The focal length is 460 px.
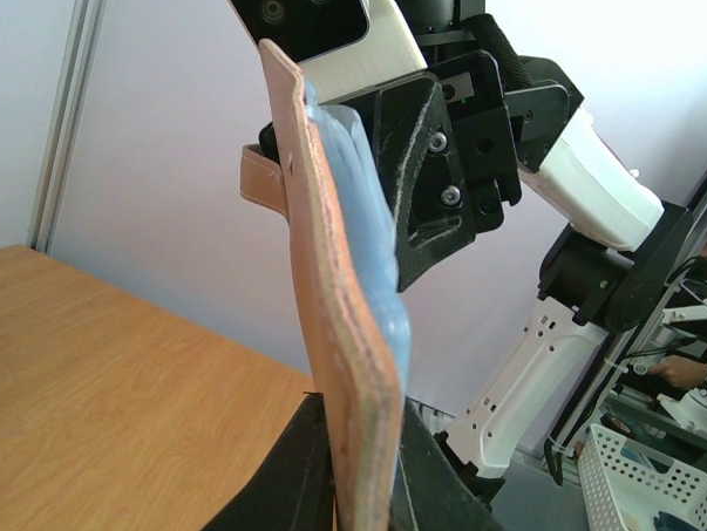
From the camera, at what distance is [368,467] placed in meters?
0.068

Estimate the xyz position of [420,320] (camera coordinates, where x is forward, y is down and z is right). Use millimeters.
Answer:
(804, 96, 117)

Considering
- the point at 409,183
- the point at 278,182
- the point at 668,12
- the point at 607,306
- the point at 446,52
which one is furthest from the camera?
the point at 668,12

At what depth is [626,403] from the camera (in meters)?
1.190

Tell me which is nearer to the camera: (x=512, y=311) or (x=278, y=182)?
(x=278, y=182)

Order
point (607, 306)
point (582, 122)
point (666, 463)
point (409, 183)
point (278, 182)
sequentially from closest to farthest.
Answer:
point (409, 183) → point (278, 182) → point (582, 122) → point (607, 306) → point (666, 463)

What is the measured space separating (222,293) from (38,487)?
0.424 metres

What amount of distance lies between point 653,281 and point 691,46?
0.425 metres

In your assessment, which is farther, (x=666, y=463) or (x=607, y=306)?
(x=666, y=463)

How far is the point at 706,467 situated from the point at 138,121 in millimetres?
1543

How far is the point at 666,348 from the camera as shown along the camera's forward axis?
29.24 inches

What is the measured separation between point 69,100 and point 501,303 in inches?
31.46

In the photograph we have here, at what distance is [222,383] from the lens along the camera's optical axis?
68.7 centimetres

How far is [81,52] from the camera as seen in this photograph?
730 millimetres

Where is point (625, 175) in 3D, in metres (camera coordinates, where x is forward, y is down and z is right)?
(0.373, -0.074, 0.224)

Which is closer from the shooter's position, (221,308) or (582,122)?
(582,122)

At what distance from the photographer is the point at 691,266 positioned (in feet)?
2.237

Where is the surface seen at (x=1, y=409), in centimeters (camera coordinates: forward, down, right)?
(50.0, 15.8, -38.5)

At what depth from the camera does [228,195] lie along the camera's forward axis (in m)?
0.783

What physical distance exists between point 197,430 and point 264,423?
0.318 ft

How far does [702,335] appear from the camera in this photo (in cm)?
73.1

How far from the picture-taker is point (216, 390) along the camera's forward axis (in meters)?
0.668

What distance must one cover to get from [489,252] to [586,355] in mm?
317
